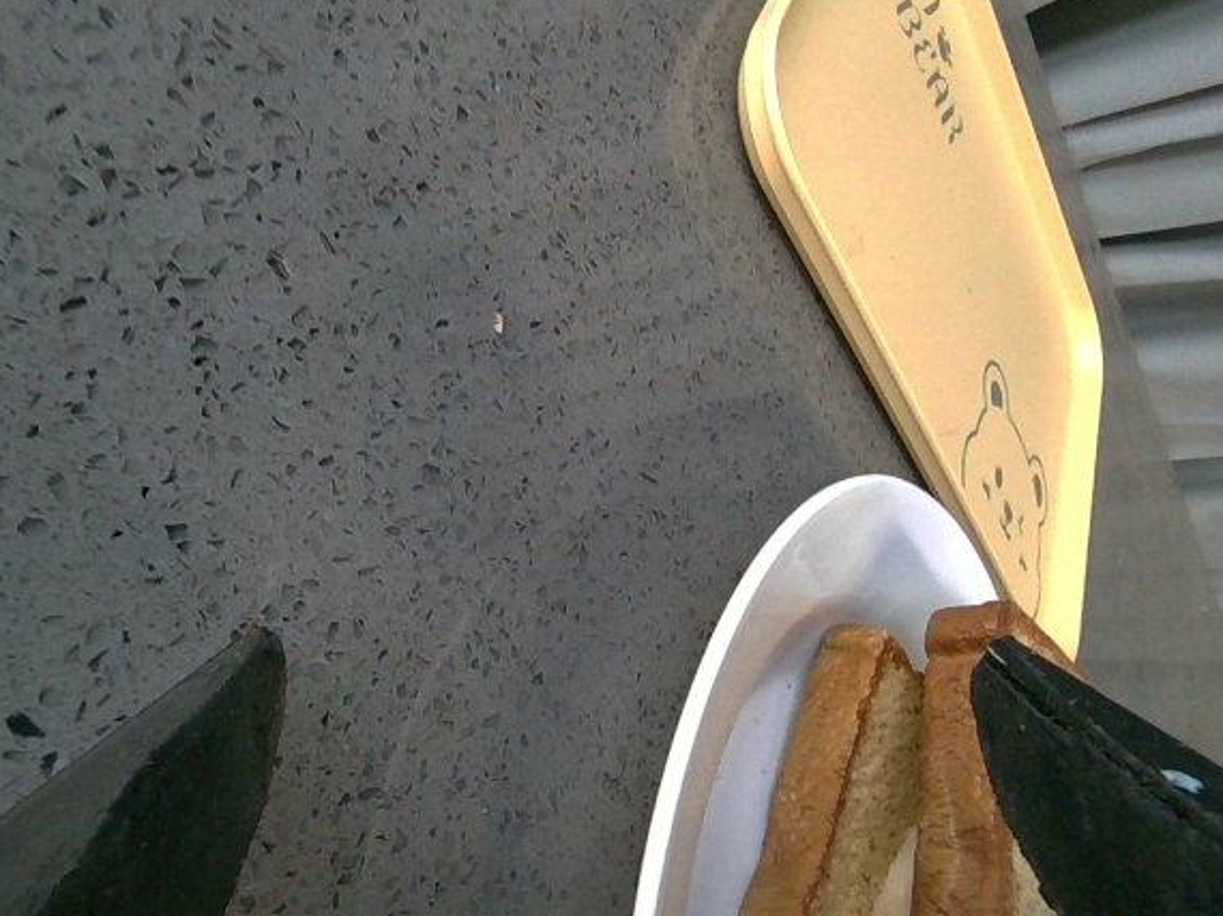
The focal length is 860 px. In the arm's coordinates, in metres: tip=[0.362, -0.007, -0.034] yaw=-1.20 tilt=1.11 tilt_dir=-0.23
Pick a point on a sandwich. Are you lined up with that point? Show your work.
Sandwich: at (895, 876)
Spot straight below the gripper: (375, 672)
Gap right in the image ≈ 0.115 m
Gap up in the image ≈ -0.036 m
Image right, in the arm's axes = (cos(yaw), sin(yaw)) = (cos(-1.20), sin(-1.20)) = (0.362, -0.932)
Image up, in the arm's axes = (-sin(yaw), cos(yaw)) = (0.932, 0.362)
Move = gap right × image right + gap up × image up = 0.115 × (0.362, -0.932) + (-0.036) × (0.932, 0.362) = (0.008, -0.120) m
Target = tip + move = (0.362, -0.007) + (0.008, -0.120) = (0.370, -0.127) m
Length of the move = √(0.008² + (-0.120)²) = 0.120 m
Lined up (within 0.02 m)? 0.120 ≥ 0.02, so no
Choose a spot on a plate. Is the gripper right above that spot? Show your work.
Plate: at (872, 552)
Spot straight below the gripper: (375, 672)
Gap right in the image ≈ 0.113 m
Gap up in the image ≈ 0.034 m
Image right, in the arm's axes = (cos(yaw), sin(yaw)) = (cos(-1.20), sin(-1.20)) = (0.362, -0.932)
Image up, in the arm's axes = (-sin(yaw), cos(yaw)) = (0.932, 0.362)
Move = gap right × image right + gap up × image up = 0.113 × (0.362, -0.932) + 0.034 × (0.932, 0.362) = (0.073, -0.093) m
Target = tip + move = (0.362, -0.007) + (0.073, -0.093) = (0.435, -0.100) m
Length of the move = √(0.073² + (-0.093)²) = 0.118 m
Lined up (within 0.02 m)? 0.118 ≥ 0.02, so no
